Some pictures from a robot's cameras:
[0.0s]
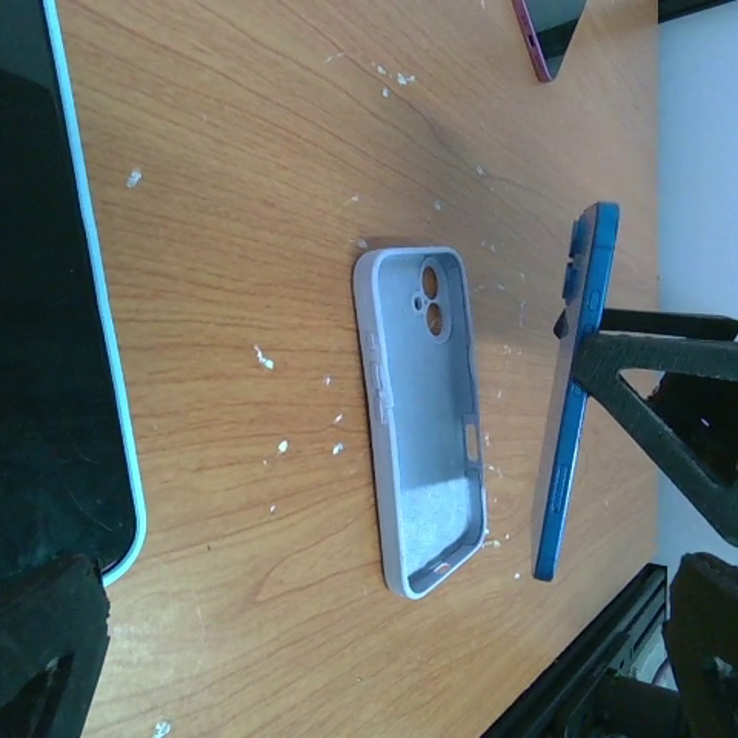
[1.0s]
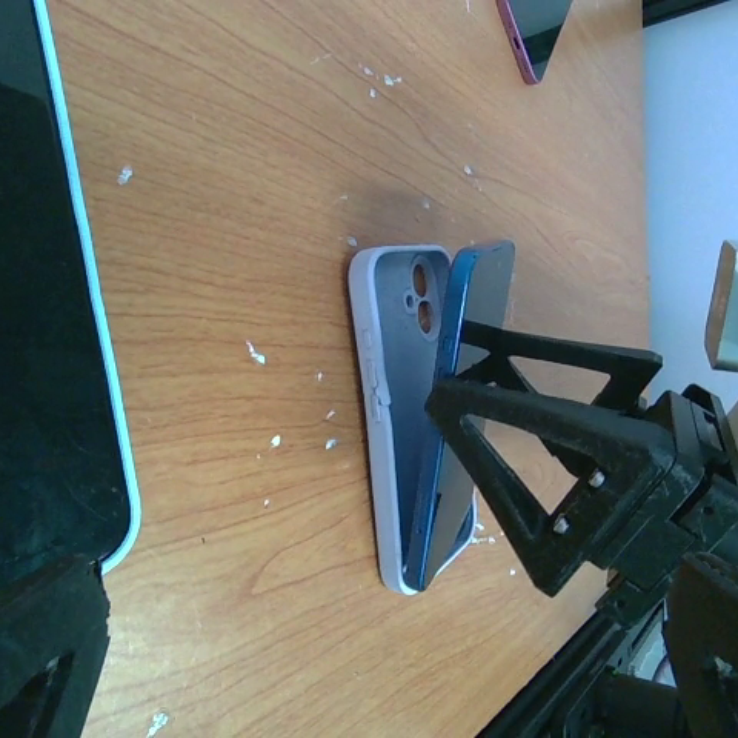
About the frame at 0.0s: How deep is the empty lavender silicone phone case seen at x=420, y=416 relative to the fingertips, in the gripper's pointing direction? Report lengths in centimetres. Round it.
Roughly 17 cm.
